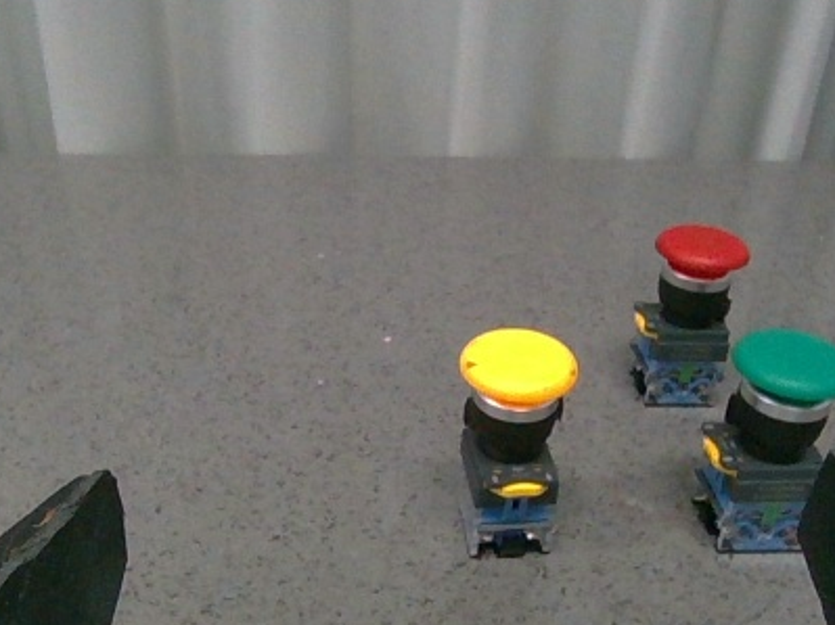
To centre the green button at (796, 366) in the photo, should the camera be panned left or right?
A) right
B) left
A
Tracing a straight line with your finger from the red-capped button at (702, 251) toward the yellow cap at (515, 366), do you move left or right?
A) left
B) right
A
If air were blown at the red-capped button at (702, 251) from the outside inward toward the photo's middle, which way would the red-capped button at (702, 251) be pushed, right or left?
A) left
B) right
A
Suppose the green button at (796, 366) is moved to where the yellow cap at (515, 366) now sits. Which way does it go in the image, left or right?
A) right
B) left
B
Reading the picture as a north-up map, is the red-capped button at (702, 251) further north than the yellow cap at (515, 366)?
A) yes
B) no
A
